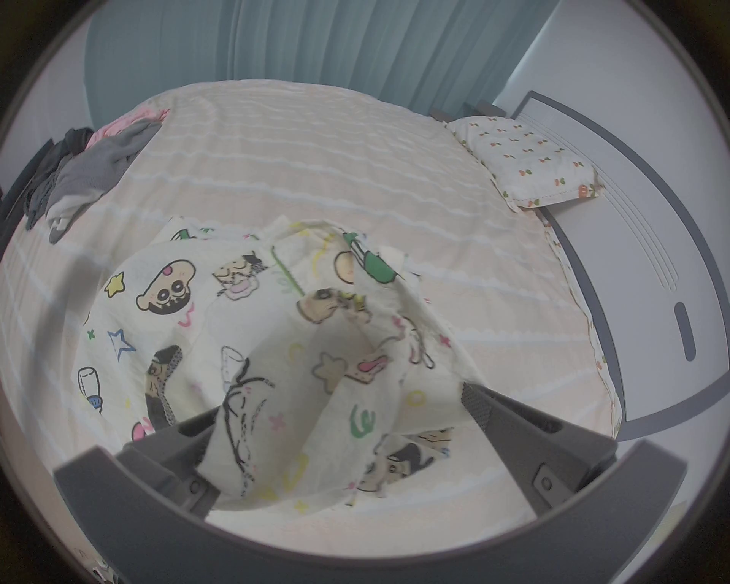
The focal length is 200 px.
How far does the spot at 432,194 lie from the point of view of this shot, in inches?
12.9in

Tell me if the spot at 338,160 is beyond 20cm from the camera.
Yes

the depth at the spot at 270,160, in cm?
25.3cm

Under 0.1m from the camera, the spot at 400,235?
No

